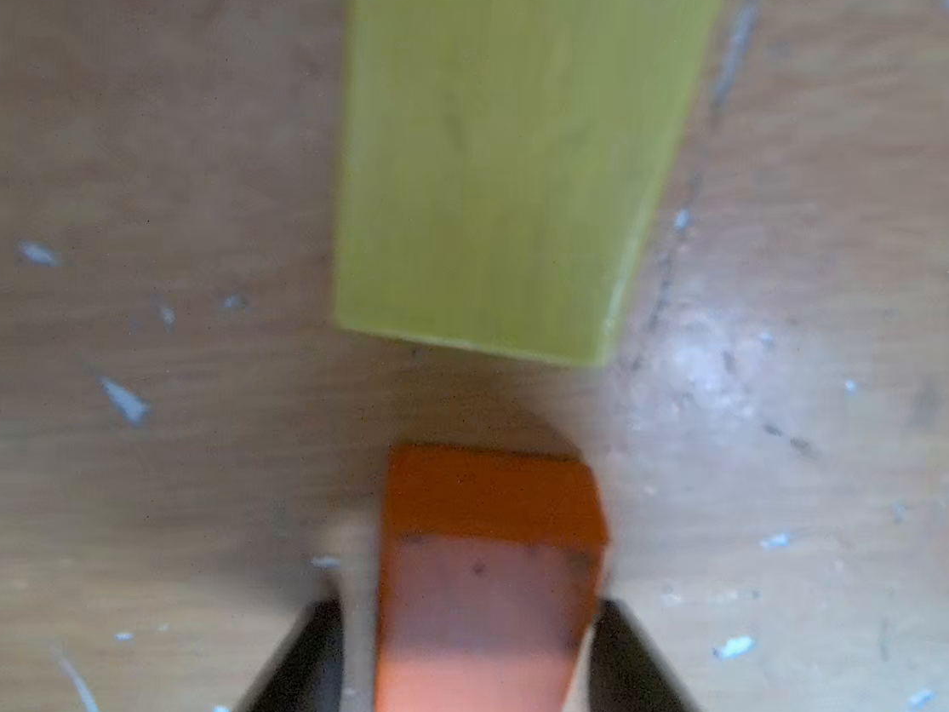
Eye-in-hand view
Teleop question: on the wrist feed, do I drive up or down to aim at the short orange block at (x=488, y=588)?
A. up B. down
A. up
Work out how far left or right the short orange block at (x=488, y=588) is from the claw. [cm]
0.4 cm to the right
